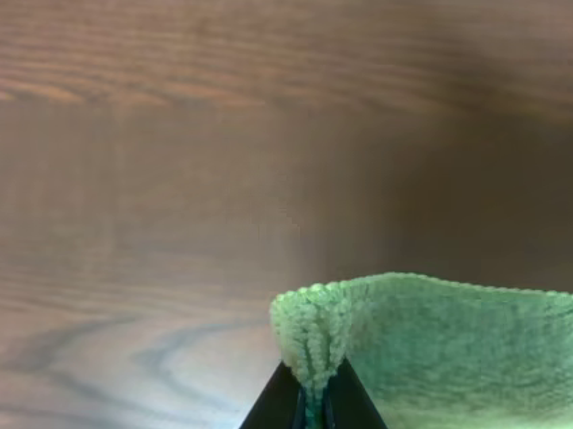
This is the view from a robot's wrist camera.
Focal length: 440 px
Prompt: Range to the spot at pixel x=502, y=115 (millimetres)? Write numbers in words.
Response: Three hundred seventy-eight millimetres

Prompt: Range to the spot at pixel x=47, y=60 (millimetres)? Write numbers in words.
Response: Three hundred ninety-seven millimetres

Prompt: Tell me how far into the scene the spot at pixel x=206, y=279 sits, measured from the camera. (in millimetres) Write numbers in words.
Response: Three hundred fifty-eight millimetres

